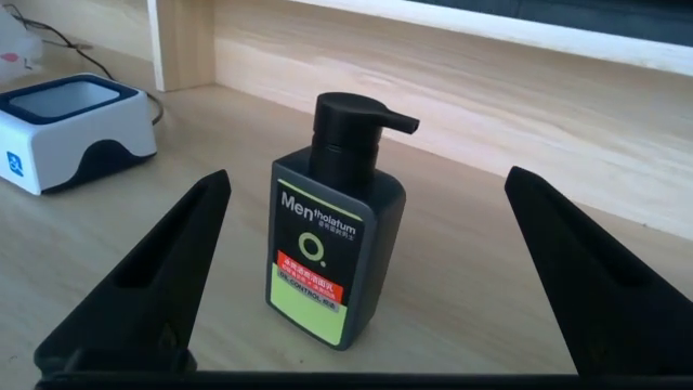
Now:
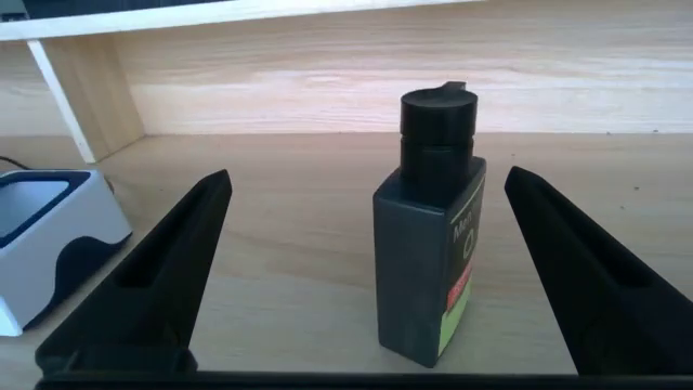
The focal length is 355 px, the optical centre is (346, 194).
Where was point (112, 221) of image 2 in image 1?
[141, 137]
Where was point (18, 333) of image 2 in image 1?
[38, 193]
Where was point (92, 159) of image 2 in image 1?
[162, 88]
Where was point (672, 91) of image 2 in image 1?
out of view
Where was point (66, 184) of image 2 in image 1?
[117, 95]
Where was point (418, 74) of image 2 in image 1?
[464, 102]
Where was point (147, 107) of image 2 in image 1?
[223, 59]
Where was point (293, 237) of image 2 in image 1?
hidden
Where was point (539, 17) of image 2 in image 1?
[603, 83]
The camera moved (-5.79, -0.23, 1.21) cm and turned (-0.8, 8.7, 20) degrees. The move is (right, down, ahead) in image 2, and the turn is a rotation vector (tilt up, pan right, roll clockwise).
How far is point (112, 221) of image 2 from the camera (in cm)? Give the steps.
Same point in image 1: (141, 137)
Lens distortion: small
With the camera's turn undone = (141, 137) rotated by (0.8, -8.7, -20) degrees = (53, 217)
Shift in x = 53 - 112 = -59 px
Pixels from centre = 53 - 346 = -293 px
Depth = (focal length · move right - pixels from centre · move ahead) / shift = (355 · (-5.79) - (-293) · 1.21) / (-59) = (-2055.45 - (-354.53)) / (-59) = -1700.92 / (-59) = 28.8 cm
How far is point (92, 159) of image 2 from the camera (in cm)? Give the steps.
Same point in image 1: (162, 88)
Lens distortion: small
With the camera's turn undone = (162, 88) rotated by (0.8, -8.7, -20) degrees = (57, 158)
Shift in x = 57 - 92 = -35 px
Pixels from centre = 57 - 346 = -289 px
Depth = (focal length · move right - pixels from centre · move ahead) / shift = (355 · (-5.79) - (-289) · 1.21) / (-35) = (-2055.45 - (-349.69)) / (-35) = -1705.76 / (-35) = 48.7 cm
